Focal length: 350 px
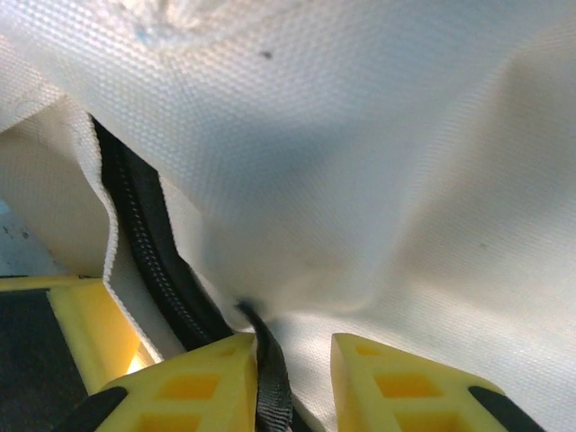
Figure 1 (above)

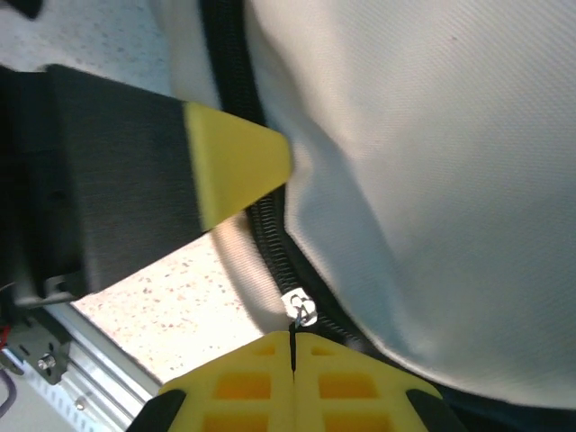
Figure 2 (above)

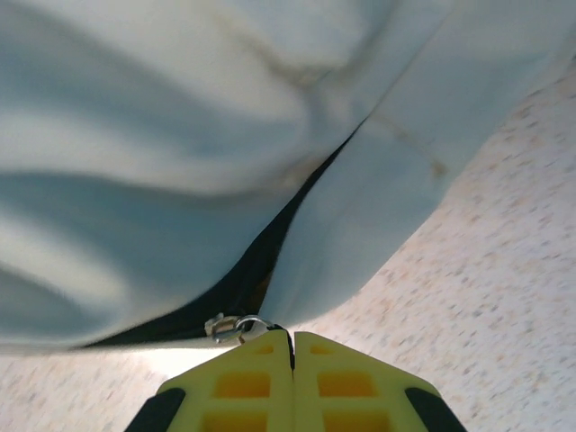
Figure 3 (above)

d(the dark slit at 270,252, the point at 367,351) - 3.5 inches
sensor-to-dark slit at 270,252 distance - 6.4 inches
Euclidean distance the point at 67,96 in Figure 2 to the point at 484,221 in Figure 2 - 4.5 inches
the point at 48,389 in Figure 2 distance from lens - 13.8 inches
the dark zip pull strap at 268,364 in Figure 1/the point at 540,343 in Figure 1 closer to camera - The dark zip pull strap at 268,364 in Figure 1
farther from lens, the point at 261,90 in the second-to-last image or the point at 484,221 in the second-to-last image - The point at 261,90 in the second-to-last image
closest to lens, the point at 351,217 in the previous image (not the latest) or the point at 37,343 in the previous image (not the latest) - The point at 351,217 in the previous image (not the latest)
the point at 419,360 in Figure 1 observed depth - 2.9 inches
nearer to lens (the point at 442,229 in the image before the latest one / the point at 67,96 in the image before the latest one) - The point at 67,96 in the image before the latest one
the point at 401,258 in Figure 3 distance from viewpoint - 7.7 inches
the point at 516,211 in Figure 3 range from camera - 7.6 inches
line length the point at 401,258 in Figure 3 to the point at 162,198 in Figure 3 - 5.1 inches
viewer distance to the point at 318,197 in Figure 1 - 2.7 inches
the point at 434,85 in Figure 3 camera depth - 6.3 inches
